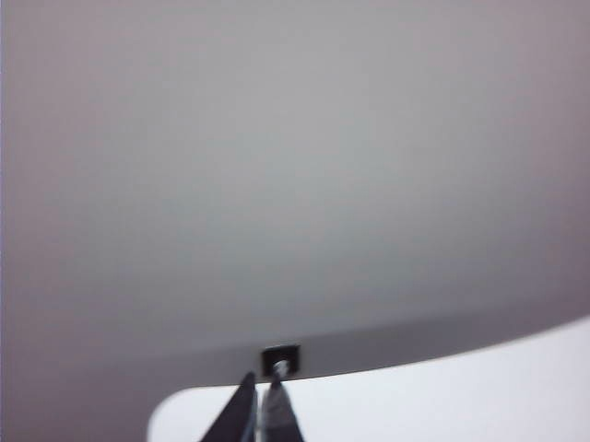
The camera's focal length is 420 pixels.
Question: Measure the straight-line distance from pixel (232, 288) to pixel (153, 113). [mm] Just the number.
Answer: 360

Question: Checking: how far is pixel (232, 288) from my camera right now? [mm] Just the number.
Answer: 830

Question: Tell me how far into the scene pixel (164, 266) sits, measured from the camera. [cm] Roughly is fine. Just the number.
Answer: 78

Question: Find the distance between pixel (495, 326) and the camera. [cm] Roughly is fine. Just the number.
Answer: 106

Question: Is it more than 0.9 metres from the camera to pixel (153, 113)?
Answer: No

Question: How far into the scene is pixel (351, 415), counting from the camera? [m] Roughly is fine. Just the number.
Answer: 0.48

